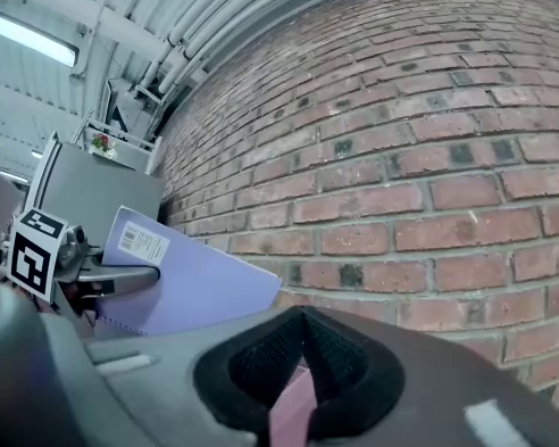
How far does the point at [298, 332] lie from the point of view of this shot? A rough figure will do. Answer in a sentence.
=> The point at [298, 332] sits 8 centimeters from the camera.
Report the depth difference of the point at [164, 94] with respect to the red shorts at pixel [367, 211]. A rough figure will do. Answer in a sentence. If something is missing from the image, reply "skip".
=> skip
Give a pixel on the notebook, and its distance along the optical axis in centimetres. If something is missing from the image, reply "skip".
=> [184, 279], 23 centimeters
